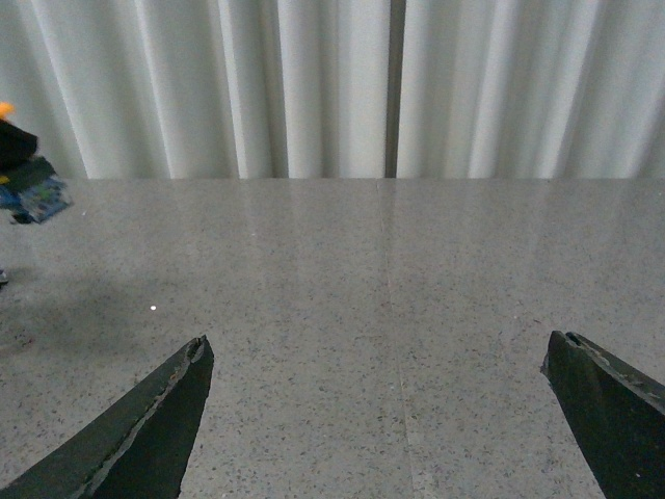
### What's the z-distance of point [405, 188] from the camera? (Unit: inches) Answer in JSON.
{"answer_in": 24.9}

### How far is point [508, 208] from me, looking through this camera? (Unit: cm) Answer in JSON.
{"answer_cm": 57.2}

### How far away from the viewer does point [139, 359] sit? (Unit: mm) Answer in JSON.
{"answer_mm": 324}

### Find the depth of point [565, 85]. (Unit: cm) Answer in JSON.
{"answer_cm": 61.9}

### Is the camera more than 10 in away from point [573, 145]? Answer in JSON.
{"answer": true}

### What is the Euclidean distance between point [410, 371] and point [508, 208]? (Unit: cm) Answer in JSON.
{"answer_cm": 35.2}

